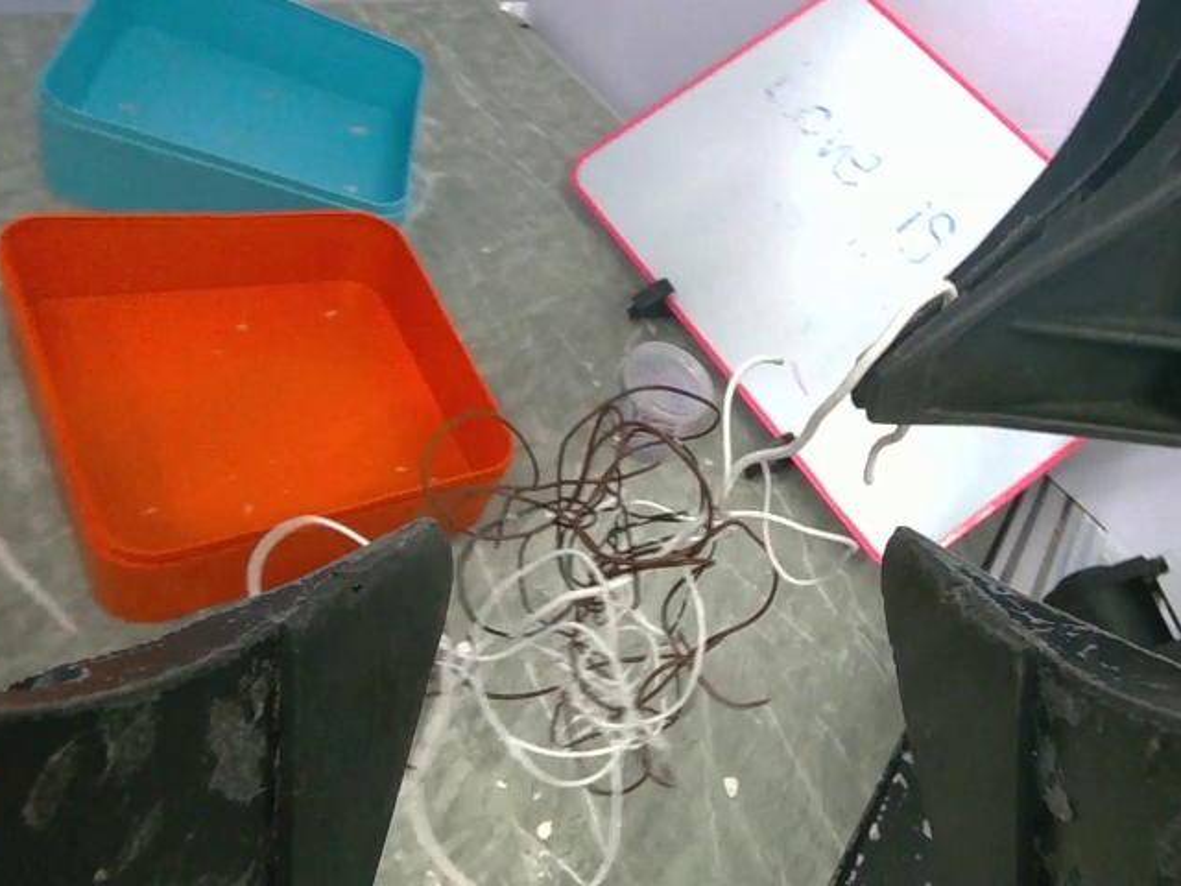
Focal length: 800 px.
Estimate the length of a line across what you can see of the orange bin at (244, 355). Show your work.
Real size ≈ 19.2 cm
Edges: (45, 436), (441, 307)
Apparent size = √((441 - 45)² + (436 - 307)²) = 416 px
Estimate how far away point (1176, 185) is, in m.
0.16
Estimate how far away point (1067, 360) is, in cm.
18.0
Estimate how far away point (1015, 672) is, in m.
0.09
